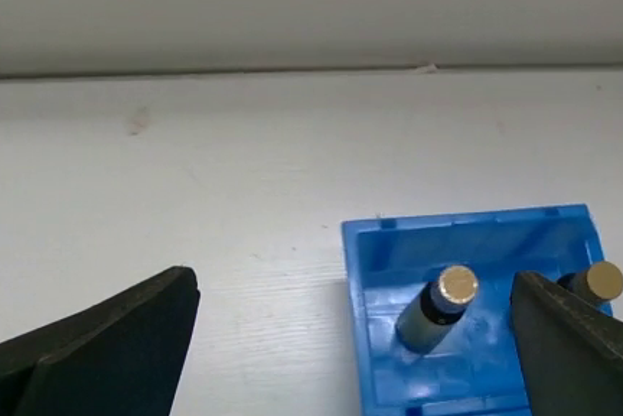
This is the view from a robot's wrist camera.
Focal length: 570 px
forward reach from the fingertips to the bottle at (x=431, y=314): 13 centimetres.
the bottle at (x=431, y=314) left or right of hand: Right.
